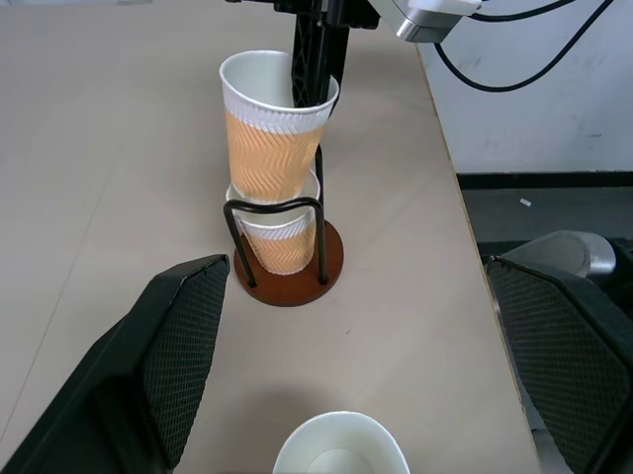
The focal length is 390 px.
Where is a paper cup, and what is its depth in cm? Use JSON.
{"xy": [273, 135], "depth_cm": 22.9}
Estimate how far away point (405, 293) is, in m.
0.35
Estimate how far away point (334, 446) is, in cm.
26.4
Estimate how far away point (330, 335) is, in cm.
33.8
